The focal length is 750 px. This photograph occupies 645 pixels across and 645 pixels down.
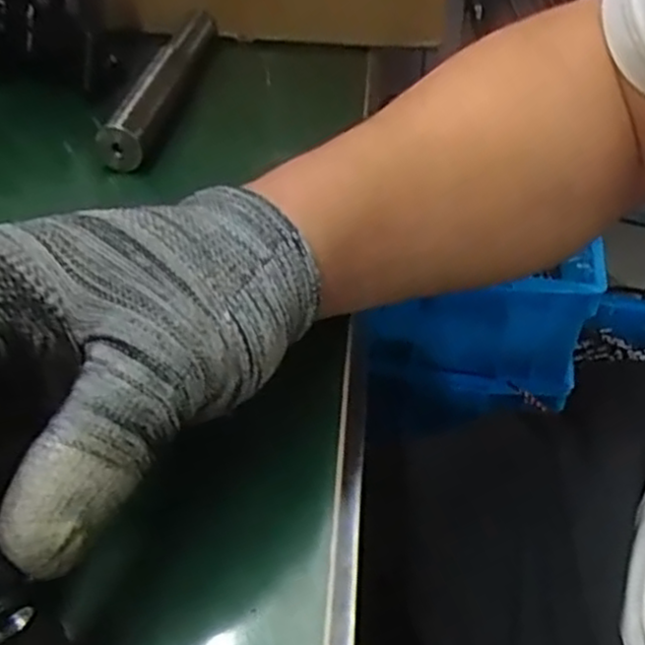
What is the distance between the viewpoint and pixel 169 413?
0.193 meters

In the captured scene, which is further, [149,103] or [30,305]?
[149,103]

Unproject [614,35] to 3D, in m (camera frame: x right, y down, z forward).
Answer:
(0.122, -0.118, 0.315)

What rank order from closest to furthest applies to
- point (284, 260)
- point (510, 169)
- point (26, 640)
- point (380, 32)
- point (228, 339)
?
point (26, 640)
point (228, 339)
point (284, 260)
point (510, 169)
point (380, 32)

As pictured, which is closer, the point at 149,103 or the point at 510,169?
the point at 510,169

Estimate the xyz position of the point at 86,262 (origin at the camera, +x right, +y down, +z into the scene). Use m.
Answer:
(-0.059, -0.014, 0.196)

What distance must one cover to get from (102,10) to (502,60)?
0.301m

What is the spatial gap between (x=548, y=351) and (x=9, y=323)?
782mm

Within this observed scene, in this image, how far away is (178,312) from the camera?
19.7cm

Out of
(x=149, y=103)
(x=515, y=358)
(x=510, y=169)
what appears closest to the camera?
(x=510, y=169)

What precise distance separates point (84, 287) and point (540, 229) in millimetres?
204

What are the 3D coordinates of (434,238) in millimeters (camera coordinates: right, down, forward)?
(44, -32, 289)

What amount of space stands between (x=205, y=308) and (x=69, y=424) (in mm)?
45

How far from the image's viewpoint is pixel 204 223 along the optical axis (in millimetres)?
219

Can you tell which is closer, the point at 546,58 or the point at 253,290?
the point at 253,290

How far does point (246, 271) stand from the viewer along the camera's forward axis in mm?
217

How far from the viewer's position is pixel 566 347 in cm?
89.0

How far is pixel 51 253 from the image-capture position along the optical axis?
0.644ft

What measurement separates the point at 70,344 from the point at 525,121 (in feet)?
0.670

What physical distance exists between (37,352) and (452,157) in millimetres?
169

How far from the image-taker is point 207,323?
201mm

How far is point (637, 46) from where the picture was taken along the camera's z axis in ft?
0.994

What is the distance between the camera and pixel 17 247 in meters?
0.195
